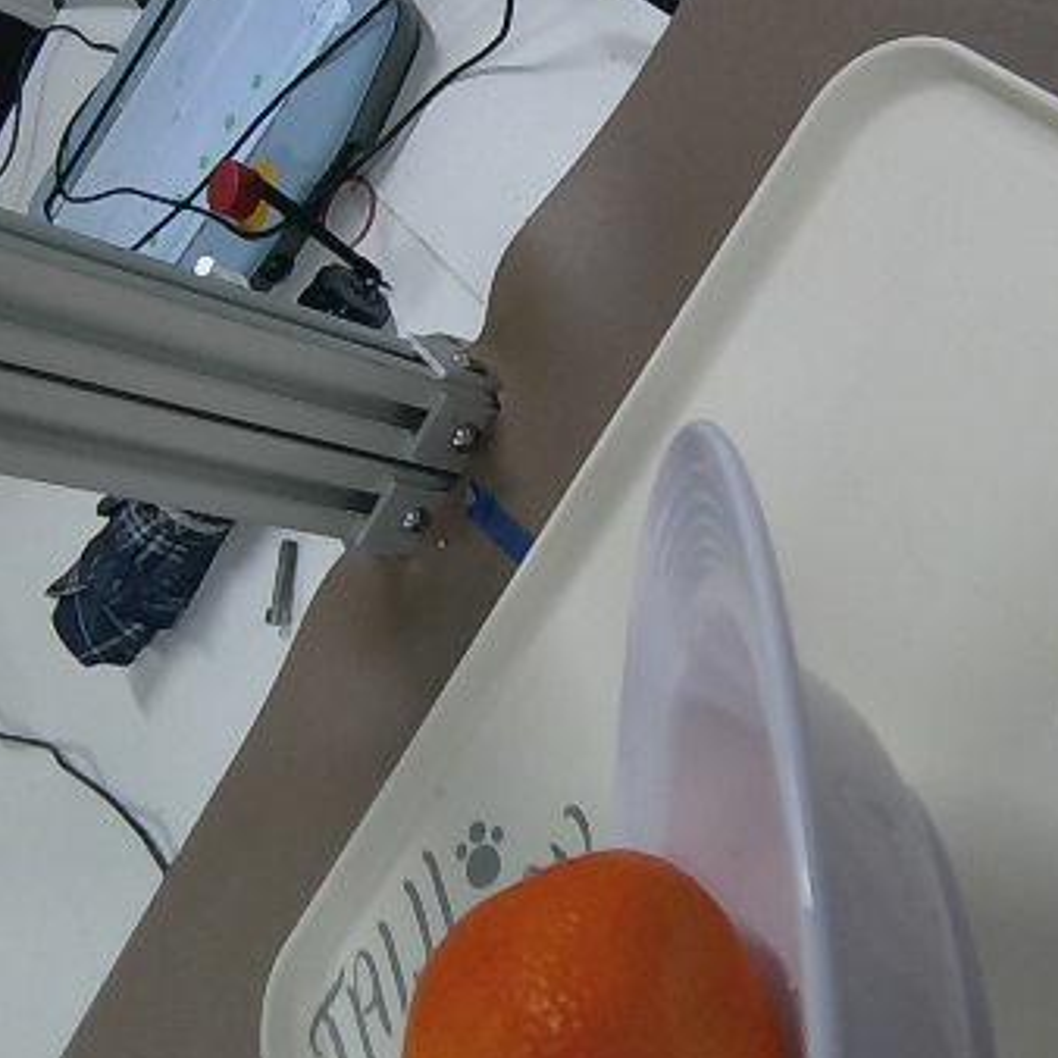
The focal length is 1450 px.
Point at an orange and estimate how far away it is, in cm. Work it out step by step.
Position in the image: (590, 1028)
Edge pixels: (411, 1014), (777, 1014)
Span in pixels = 777 - 411 = 366 px
Real span ~ 4.9 cm
Distance from the camera = focal length * real span / span in pixels = 1450 * 4.9 / 366 = 19.4 cm
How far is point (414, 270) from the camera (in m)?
0.694
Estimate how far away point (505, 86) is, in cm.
68.0
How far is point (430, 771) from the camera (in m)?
0.449
